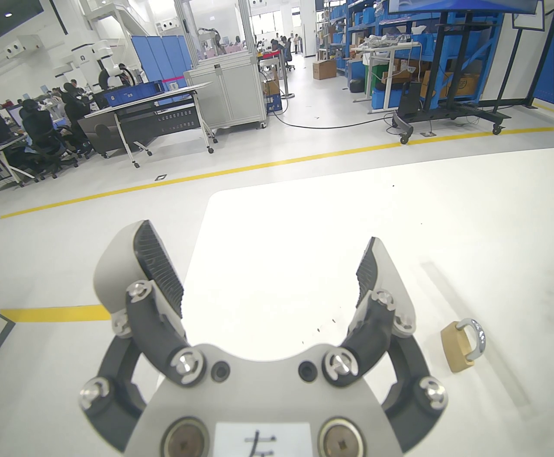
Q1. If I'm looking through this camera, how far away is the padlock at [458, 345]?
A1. approximately 20 cm

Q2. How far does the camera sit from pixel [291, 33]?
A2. approximately 550 cm

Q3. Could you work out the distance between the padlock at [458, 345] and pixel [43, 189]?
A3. approximately 407 cm

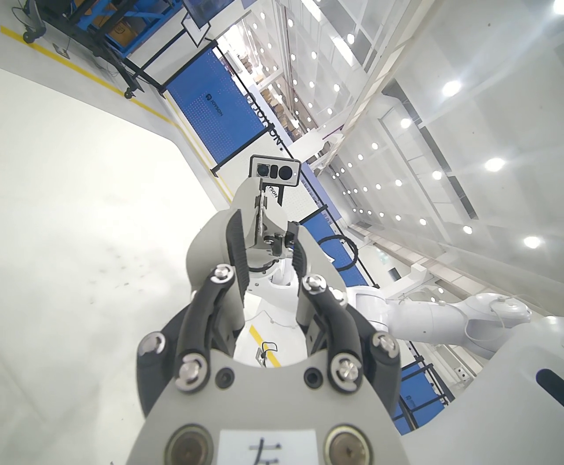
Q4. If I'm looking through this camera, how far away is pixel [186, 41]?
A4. approximately 246 cm

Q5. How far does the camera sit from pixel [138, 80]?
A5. approximately 250 cm

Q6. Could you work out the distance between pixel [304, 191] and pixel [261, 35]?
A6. approximately 620 cm

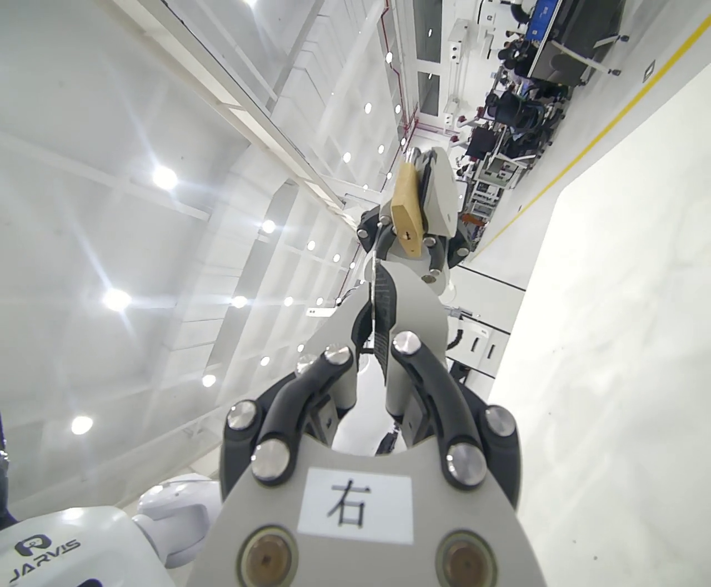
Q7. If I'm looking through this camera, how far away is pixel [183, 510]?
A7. approximately 39 cm

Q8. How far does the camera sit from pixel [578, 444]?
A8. approximately 26 cm

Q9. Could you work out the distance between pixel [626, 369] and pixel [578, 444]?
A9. approximately 10 cm

